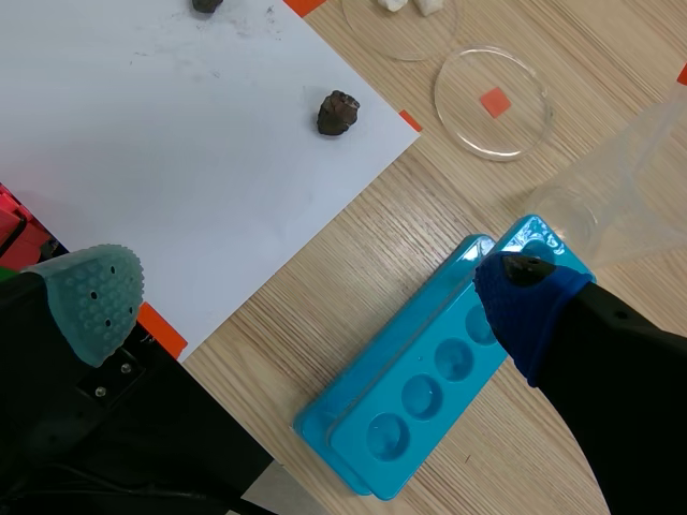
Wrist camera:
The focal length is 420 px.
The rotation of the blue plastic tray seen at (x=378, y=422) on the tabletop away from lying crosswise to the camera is 46 degrees.
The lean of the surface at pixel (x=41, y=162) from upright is 89 degrees.
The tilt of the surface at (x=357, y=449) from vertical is 85 degrees.
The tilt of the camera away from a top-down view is 16 degrees.
